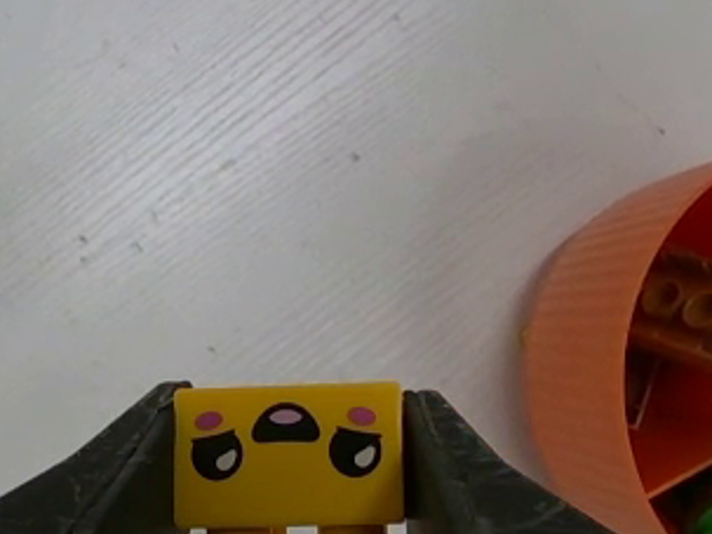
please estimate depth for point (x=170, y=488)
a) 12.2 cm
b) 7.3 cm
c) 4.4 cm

a) 12.2 cm

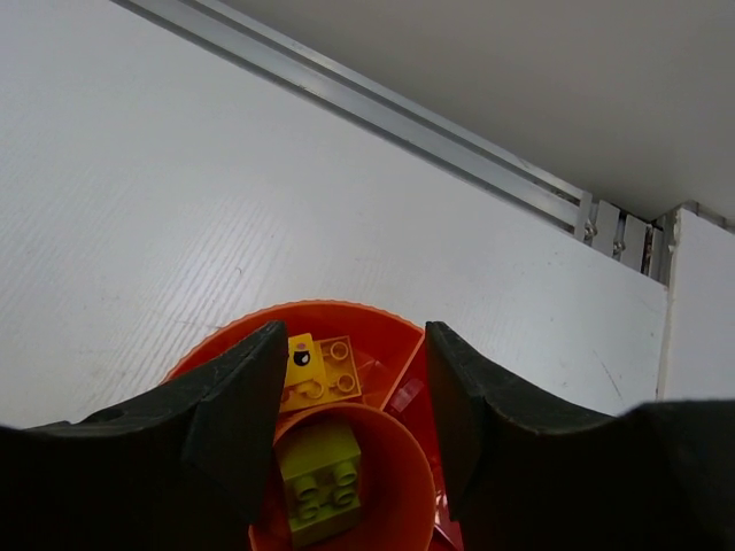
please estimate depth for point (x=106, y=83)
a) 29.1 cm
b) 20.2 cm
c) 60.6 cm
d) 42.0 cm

a) 29.1 cm

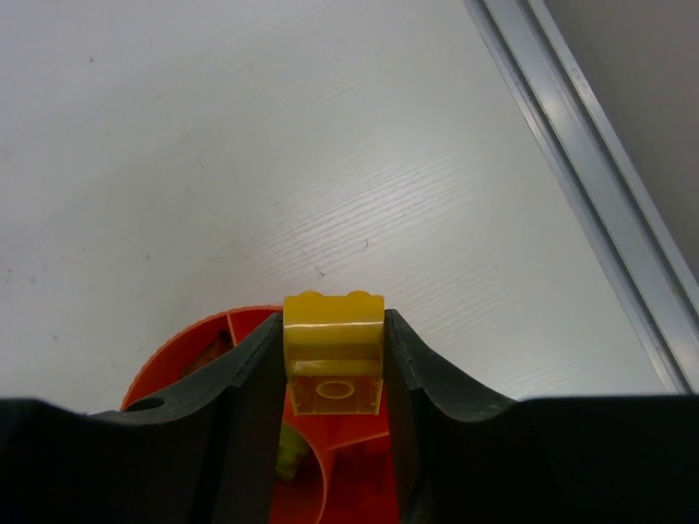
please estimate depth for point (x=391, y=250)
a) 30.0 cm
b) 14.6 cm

a) 30.0 cm

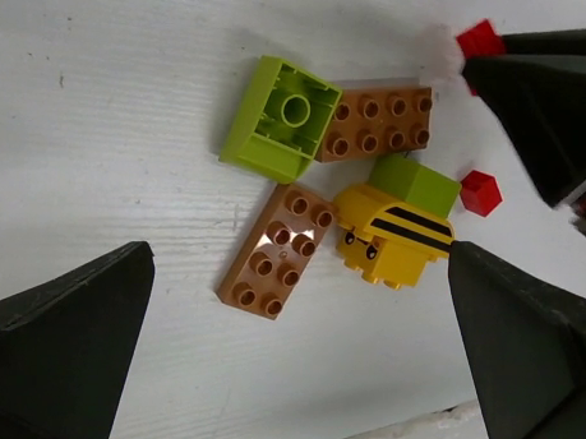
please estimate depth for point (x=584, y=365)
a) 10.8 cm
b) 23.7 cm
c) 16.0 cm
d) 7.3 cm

d) 7.3 cm

